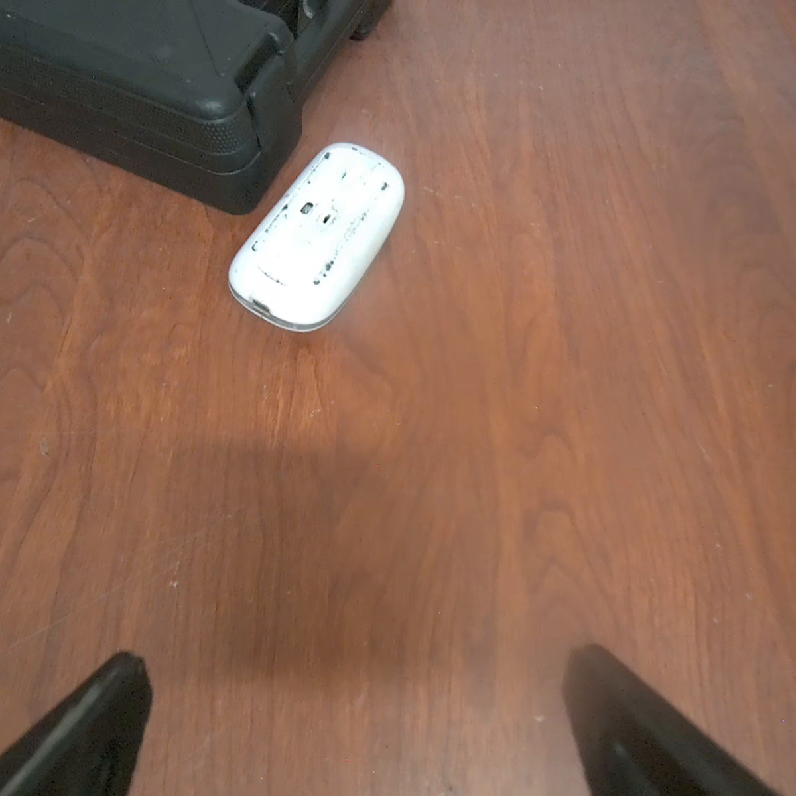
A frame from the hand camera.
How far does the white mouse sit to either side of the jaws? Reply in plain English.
From here, 2.2 cm left.
